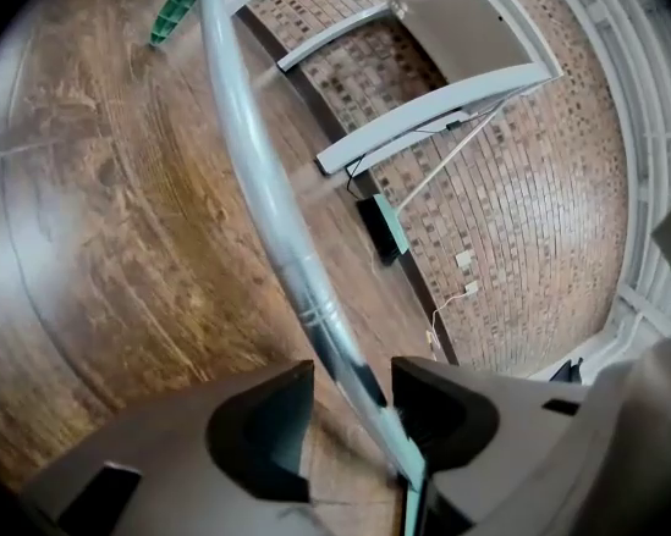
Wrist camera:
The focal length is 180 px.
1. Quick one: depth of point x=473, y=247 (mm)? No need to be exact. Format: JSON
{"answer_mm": 947}
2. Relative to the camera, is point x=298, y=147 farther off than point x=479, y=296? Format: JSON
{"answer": false}
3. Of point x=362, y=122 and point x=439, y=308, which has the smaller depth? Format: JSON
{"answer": "point x=362, y=122"}
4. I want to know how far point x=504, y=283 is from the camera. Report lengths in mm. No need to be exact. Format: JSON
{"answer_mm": 999}
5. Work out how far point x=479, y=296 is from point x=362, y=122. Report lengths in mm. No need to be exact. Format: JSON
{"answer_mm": 1299}
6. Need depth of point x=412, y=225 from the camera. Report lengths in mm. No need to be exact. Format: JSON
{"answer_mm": 964}
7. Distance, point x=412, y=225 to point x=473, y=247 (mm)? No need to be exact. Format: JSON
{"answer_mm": 416}
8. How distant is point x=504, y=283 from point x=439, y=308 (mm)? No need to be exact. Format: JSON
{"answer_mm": 500}
